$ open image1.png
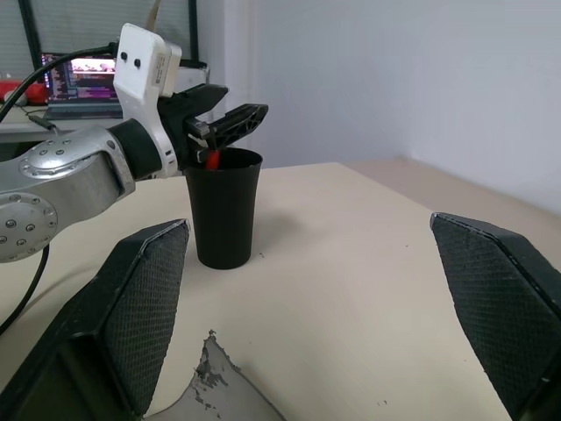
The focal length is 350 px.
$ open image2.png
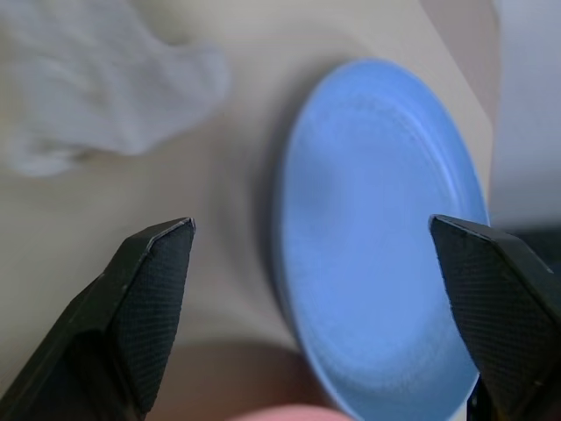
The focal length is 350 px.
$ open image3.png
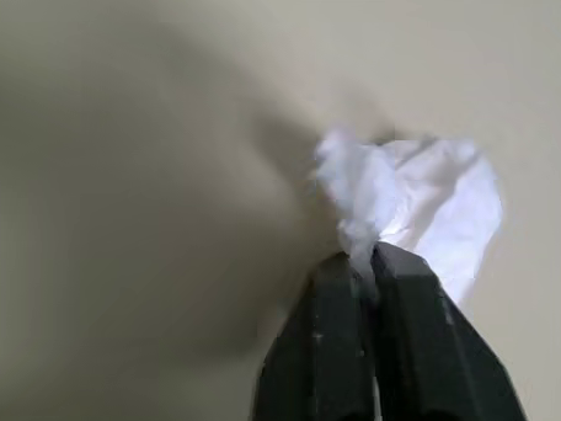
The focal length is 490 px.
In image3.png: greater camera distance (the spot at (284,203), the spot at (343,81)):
The spot at (343,81)
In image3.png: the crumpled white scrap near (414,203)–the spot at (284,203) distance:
3.1 cm
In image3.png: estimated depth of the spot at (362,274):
8.3 cm
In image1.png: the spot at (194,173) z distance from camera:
29.7 cm
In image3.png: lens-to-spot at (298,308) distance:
7.1 cm
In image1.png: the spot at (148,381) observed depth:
7.2 cm
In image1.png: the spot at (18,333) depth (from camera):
26.7 cm
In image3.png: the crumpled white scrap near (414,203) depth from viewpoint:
11.2 cm
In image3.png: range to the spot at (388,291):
7.2 cm
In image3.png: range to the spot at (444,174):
12.0 cm
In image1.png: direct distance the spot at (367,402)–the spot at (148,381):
19.6 cm
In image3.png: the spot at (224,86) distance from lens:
10.7 cm
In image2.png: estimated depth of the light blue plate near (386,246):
20.7 cm
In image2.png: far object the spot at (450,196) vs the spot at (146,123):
The spot at (450,196)
